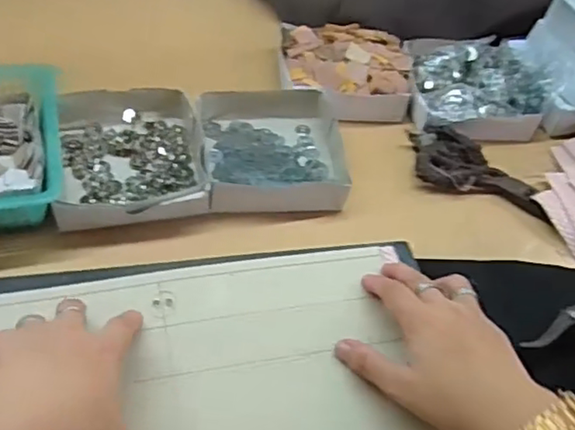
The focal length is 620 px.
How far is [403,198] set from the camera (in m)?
0.610

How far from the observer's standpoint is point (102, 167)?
1.889ft

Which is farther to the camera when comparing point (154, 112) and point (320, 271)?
point (154, 112)

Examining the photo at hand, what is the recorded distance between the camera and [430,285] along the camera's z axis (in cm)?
47.2

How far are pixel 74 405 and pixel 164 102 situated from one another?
0.370 meters

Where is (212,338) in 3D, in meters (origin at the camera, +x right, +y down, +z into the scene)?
(-0.055, 0.091, 0.457)

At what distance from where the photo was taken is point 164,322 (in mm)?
456

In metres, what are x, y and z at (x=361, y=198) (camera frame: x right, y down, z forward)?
(0.071, -0.016, 0.603)

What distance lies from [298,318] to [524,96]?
0.385 m

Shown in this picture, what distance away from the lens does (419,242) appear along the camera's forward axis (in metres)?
0.598

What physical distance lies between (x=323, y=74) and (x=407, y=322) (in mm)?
312

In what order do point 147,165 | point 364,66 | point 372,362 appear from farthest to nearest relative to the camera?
1. point 364,66
2. point 147,165
3. point 372,362

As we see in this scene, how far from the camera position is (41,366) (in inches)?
12.45

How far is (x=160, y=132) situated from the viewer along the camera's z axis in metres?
0.610

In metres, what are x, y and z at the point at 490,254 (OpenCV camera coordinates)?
(0.192, 0.037, 0.593)

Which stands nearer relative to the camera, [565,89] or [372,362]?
[372,362]

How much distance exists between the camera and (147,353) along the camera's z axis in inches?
17.20

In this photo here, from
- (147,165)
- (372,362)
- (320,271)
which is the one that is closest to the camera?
(372,362)

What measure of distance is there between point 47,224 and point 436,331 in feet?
1.083

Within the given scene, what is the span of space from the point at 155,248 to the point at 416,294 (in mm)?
228

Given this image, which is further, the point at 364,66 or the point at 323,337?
the point at 364,66

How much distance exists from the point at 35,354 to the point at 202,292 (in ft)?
0.551

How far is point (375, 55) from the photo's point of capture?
0.665 meters
